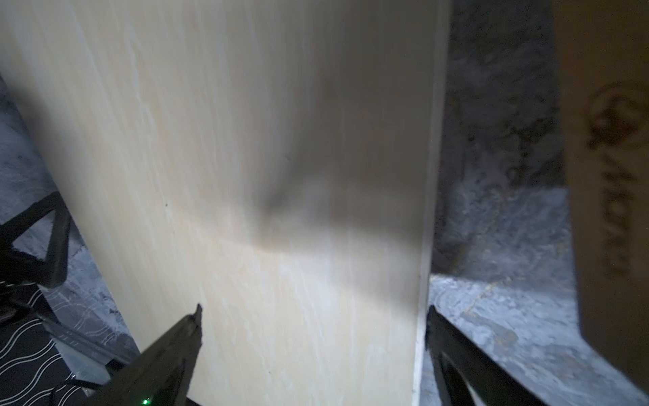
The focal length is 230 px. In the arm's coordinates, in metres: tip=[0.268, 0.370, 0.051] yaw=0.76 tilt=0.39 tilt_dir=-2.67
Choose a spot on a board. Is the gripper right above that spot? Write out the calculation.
Board: pixel (235, 130)
Spot straight below the gripper: (332, 291)
Gap right in the picture: about -0.045 m
Gap up in the picture: about 0.072 m
Picture right, in the arm's axes = (cos(yaw), sin(yaw)) = (cos(0.76), sin(0.76)) = (0.725, 0.689)
Picture up, in the arm's axes = (-sin(yaw), cos(yaw)) = (-0.689, 0.725)
Move = gap right * picture right + gap up * picture up = -0.045 * (0.725, 0.689) + 0.072 * (-0.689, 0.725) = (-0.082, 0.021) m
Goal = tip + move = (0.268, 0.370) + (-0.082, 0.021) = (0.186, 0.391) m
Distance to move = sqrt((-0.082)^2 + 0.021^2) = 0.085 m
Lined up (within 0.02 m)? 0.085 >= 0.02, so no
